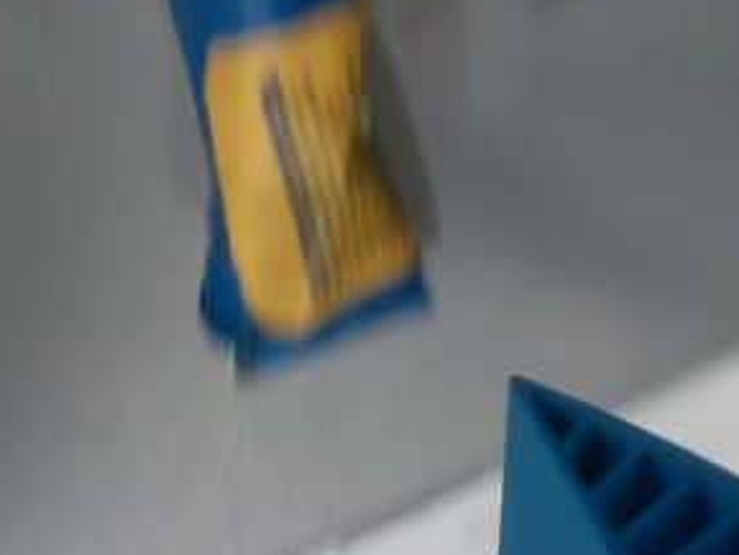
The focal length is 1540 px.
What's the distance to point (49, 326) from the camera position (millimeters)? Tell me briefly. The camera sees point (49, 326) at a depth of 287 millimetres.
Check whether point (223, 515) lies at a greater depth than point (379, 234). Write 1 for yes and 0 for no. 1
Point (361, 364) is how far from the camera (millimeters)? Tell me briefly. The camera is separated from point (361, 364) by 298 millimetres.
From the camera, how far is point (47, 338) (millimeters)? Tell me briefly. Relative to the camera, point (47, 338) sits at a depth of 288 millimetres.
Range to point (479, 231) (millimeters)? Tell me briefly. The camera is separated from point (479, 231) by 292 millimetres.
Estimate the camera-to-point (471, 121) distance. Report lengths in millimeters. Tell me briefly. Point (471, 121) is at a depth of 286 millimetres.
